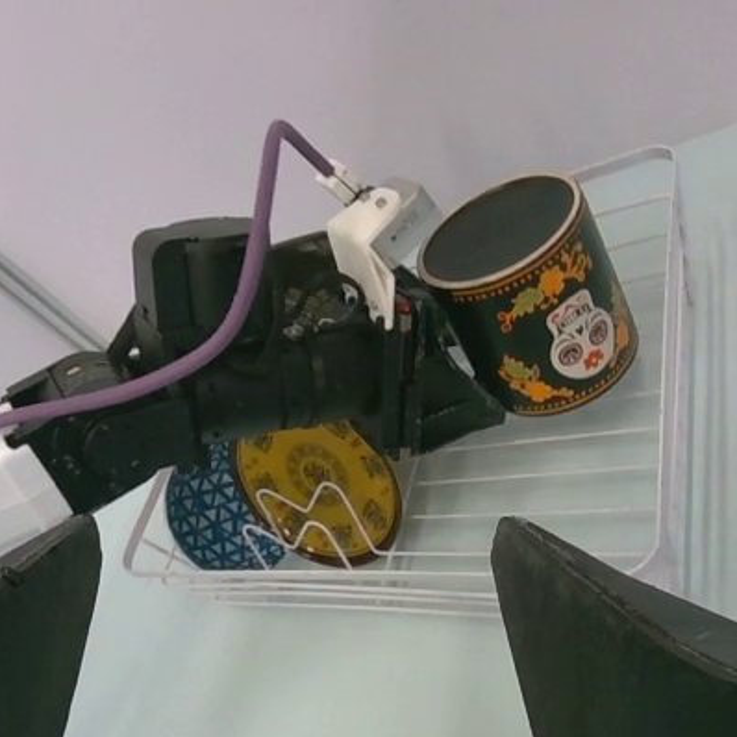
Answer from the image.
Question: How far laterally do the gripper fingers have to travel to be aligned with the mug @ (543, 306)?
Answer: The lateral shift required before the jaws line up with the mug @ (543, 306) is 13.3 cm right.

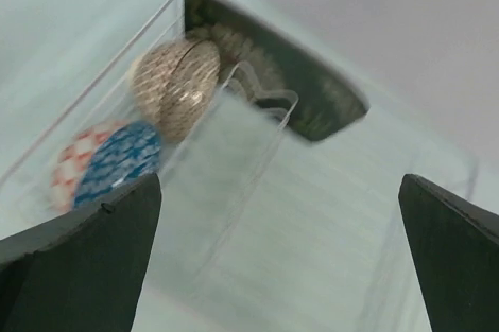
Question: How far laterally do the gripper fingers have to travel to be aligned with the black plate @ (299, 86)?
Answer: The lateral shift required before the jaws line up with the black plate @ (299, 86) is 2.1 cm right.

